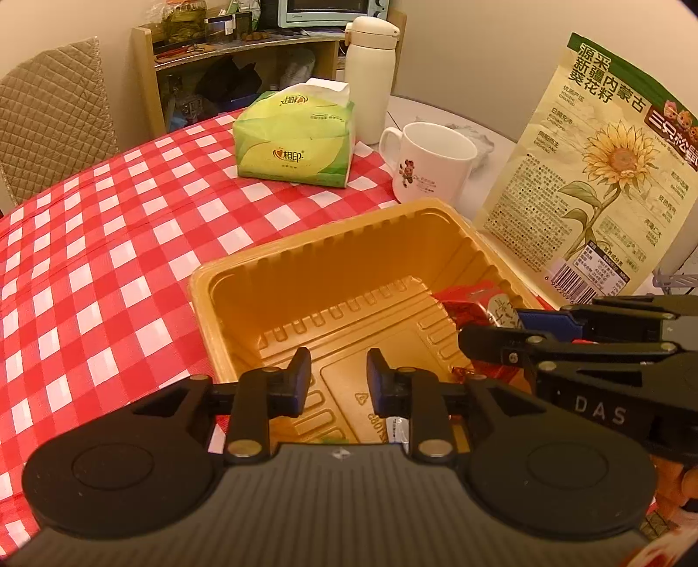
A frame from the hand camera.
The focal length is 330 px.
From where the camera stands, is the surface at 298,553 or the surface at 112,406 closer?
The surface at 298,553.

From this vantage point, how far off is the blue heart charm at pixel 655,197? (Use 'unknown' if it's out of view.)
unknown

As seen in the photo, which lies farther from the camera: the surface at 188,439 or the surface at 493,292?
The surface at 493,292.

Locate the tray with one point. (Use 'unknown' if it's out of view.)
244,279

